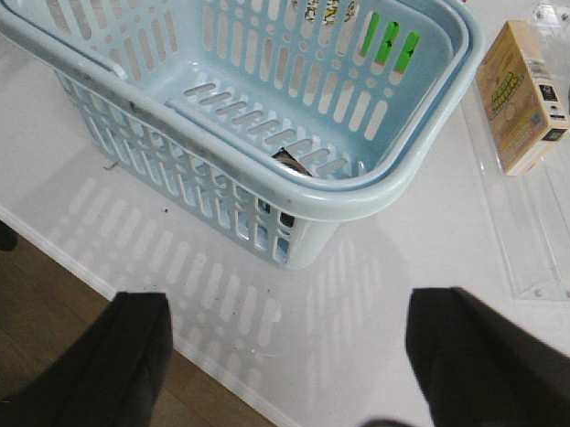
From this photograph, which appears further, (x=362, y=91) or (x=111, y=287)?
(x=362, y=91)

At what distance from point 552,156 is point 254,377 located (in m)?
0.418

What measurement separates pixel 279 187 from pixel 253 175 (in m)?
0.016

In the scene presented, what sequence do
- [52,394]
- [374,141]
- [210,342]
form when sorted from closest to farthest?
[52,394] → [210,342] → [374,141]

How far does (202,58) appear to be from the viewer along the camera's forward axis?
0.516 metres

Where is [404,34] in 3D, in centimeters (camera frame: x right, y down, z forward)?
(9.8, -14.7, 36.8)

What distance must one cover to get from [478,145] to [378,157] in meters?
0.142

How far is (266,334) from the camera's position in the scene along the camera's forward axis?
15.32 inches

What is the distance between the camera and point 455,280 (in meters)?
0.436

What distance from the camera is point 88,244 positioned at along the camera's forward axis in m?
0.409

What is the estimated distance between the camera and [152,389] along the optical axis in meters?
0.094

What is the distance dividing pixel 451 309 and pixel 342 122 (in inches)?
15.43

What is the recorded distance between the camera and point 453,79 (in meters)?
0.301

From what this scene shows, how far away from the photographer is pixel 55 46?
0.891ft

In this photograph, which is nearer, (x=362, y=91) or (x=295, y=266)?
(x=295, y=266)

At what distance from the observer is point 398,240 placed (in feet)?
1.474

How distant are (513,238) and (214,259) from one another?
0.994ft

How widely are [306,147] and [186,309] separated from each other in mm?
208

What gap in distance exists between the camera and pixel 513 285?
0.440 meters

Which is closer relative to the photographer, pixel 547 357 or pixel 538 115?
pixel 547 357

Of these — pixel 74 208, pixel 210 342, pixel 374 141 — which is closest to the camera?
pixel 210 342

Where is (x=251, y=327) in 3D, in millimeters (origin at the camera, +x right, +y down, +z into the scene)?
(-29, 98, 390)

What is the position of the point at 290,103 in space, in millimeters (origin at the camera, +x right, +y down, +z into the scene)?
(6, -121, 493)
